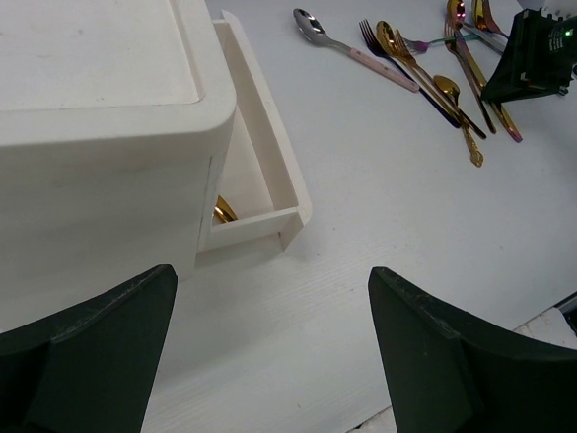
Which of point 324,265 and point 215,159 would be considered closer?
point 215,159

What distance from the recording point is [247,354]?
36.7cm

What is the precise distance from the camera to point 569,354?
6.5 centimetres

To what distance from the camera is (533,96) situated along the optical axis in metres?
0.558

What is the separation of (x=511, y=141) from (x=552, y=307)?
249mm

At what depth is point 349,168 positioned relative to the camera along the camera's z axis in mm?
486

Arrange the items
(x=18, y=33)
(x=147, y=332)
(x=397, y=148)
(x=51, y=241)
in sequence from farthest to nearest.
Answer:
(x=397, y=148), (x=51, y=241), (x=18, y=33), (x=147, y=332)

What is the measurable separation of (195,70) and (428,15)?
61.1 cm

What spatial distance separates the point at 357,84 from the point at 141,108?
44.4 cm

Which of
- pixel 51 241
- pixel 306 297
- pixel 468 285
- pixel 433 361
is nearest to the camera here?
pixel 433 361

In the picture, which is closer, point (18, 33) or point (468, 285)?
point (18, 33)

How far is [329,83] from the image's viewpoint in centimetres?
53.4

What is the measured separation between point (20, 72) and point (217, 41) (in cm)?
8.6

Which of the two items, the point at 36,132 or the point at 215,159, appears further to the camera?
the point at 215,159

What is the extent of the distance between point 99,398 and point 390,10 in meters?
0.692

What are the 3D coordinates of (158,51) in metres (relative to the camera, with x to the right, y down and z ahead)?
(-0.062, -0.079, 0.185)

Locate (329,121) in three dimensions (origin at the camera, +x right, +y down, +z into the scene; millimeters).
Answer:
(54, -123, 507)

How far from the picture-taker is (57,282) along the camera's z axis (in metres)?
0.260

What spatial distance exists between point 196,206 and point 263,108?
19.9 cm

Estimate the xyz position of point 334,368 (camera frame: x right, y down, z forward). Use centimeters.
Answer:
(4.7, 15.3, 38.2)

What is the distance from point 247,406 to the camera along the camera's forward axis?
34.8 centimetres

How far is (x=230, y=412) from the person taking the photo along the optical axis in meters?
0.342

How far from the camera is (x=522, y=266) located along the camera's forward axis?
49.5 centimetres
